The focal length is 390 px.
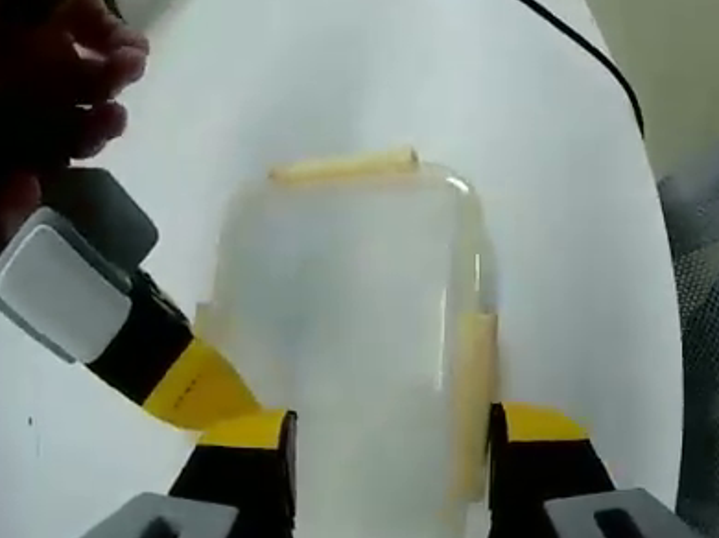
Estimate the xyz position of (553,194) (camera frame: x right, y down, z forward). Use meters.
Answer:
(0.104, -0.039, 0.190)

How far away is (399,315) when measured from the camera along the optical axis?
0.676ft

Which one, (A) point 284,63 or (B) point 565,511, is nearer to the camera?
(B) point 565,511

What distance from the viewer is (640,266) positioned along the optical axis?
164 millimetres

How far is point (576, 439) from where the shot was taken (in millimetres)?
81

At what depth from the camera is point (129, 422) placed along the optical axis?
26.2 cm

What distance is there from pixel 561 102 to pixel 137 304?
23.7cm

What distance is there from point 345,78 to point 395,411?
0.736ft

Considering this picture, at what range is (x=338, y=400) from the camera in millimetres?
207

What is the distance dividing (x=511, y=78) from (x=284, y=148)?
6.36 inches

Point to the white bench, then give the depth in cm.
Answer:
[380,41], 25.9 cm

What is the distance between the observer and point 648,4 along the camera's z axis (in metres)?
0.90

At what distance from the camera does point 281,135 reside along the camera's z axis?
268mm

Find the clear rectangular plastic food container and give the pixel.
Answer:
(362, 391)

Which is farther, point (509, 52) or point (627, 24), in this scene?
point (627, 24)

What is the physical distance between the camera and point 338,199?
0.23 m

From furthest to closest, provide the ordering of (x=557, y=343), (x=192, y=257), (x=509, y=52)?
(x=192, y=257), (x=509, y=52), (x=557, y=343)

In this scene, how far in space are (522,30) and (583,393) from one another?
0.780 ft

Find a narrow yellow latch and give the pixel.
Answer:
(471, 382)

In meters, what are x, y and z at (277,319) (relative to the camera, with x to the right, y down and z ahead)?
(-0.050, 0.031, 0.232)
